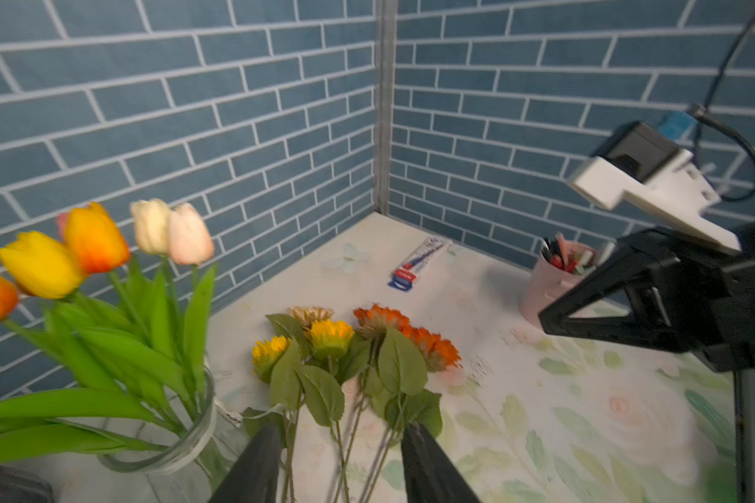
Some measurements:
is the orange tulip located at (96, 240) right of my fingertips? Nope.
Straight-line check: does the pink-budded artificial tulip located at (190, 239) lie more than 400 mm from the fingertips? Nope.
